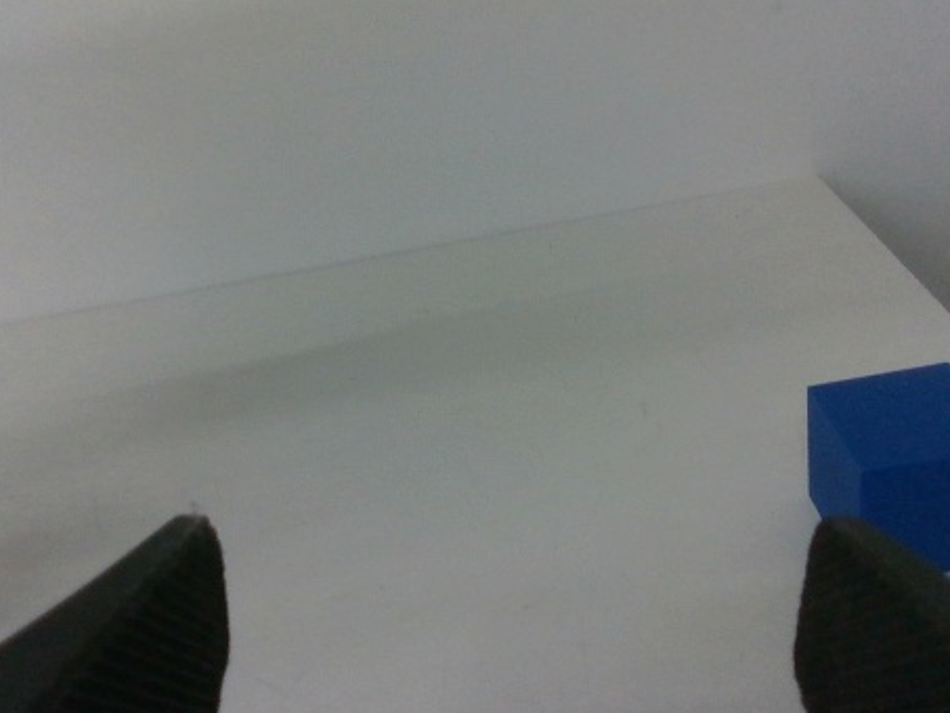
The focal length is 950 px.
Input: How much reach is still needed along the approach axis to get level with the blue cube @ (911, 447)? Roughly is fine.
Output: 6 in in the pointing direction.
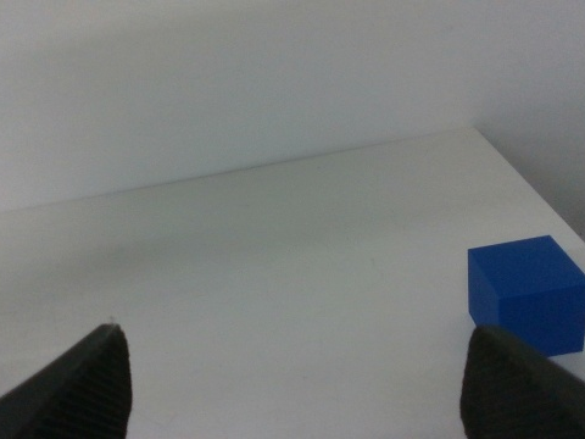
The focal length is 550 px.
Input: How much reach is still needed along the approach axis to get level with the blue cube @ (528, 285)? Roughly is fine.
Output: 6 in in the pointing direction.
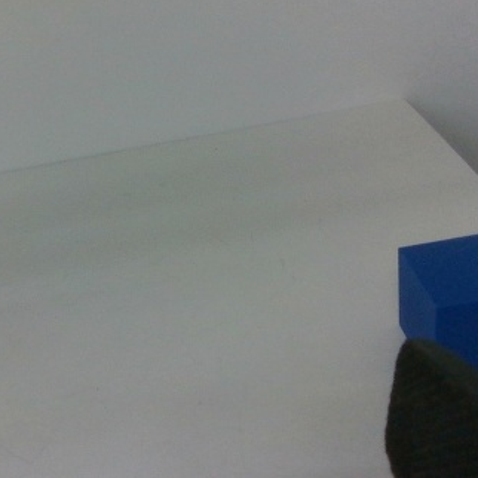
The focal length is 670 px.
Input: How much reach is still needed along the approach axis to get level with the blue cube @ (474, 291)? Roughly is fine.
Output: 6 in in the pointing direction.
